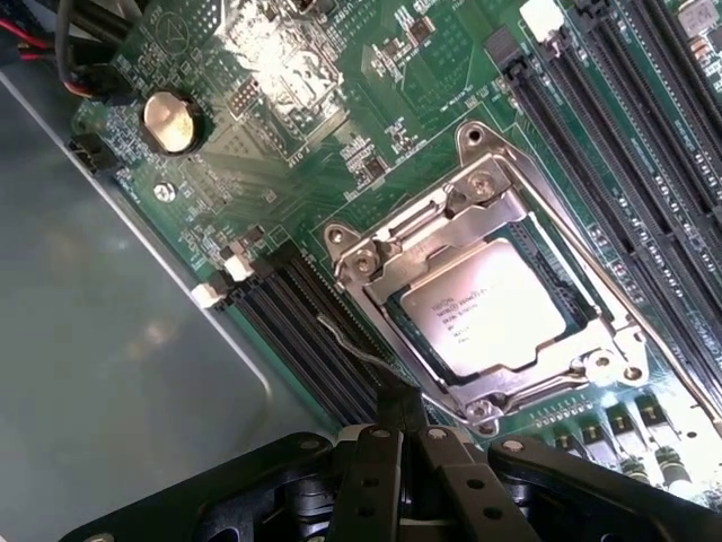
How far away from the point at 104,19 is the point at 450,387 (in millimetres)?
182

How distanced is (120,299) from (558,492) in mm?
144

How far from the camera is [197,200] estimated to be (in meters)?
0.167

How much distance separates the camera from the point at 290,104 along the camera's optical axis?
142mm

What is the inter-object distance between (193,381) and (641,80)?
0.165 m

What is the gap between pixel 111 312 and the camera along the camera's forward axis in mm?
149

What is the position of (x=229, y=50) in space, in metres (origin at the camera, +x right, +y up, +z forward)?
(-0.042, 0.072, 0.140)

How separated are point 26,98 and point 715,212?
22.8 centimetres

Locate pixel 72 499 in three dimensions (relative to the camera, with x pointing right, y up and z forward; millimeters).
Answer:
(-75, -58, 115)

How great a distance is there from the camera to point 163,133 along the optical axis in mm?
154

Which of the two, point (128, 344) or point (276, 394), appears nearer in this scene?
point (128, 344)

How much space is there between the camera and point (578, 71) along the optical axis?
112 millimetres

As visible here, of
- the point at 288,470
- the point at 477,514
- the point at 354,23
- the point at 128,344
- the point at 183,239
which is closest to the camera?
the point at 477,514

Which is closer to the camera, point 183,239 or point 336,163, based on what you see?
point 336,163

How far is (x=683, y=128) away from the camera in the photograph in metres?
0.113

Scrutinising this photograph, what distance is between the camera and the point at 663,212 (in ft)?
0.396

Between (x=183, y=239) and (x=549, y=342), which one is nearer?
(x=549, y=342)

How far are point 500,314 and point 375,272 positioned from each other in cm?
4.3

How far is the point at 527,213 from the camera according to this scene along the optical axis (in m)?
0.129

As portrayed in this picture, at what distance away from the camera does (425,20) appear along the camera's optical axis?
0.399 ft

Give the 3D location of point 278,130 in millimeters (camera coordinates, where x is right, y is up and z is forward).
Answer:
(-27, 48, 147)

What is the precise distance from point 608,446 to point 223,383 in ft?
0.468

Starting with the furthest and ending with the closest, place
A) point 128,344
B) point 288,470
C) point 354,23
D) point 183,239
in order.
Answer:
point 183,239 > point 128,344 > point 354,23 > point 288,470
